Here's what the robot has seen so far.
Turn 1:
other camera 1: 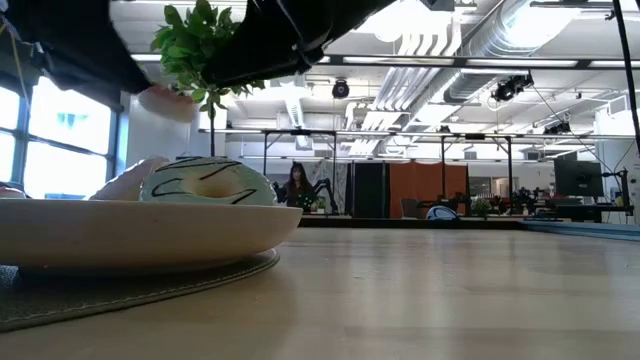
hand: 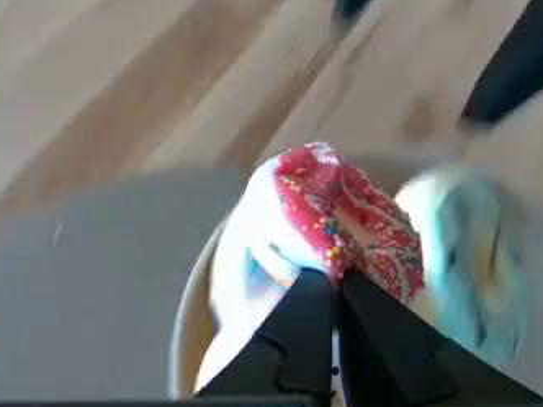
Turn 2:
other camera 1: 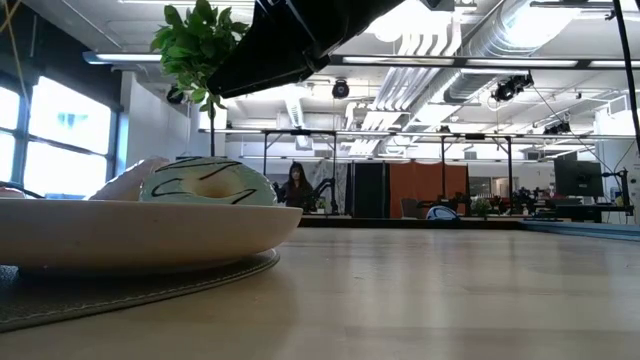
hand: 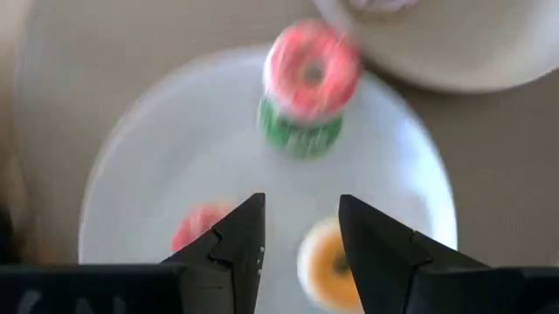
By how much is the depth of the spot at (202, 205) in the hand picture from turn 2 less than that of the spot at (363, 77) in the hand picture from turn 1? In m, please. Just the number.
0.15

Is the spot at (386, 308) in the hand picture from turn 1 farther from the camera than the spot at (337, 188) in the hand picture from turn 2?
no

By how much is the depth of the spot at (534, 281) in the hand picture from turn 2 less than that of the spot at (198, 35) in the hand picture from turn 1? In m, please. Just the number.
0.27

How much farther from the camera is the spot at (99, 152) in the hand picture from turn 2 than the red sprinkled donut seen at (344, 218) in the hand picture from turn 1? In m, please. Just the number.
0.05

